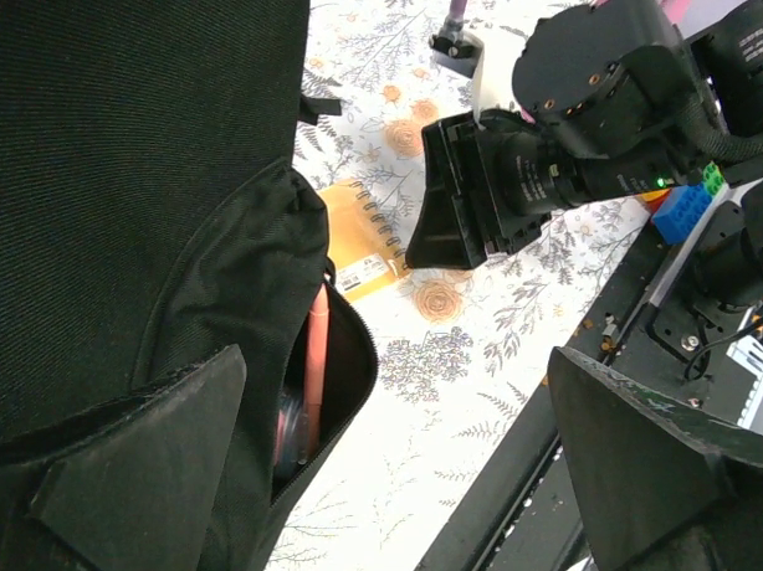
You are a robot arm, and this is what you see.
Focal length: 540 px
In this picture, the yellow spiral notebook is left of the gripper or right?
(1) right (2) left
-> 2
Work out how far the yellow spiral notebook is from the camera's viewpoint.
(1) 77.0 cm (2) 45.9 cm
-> 2
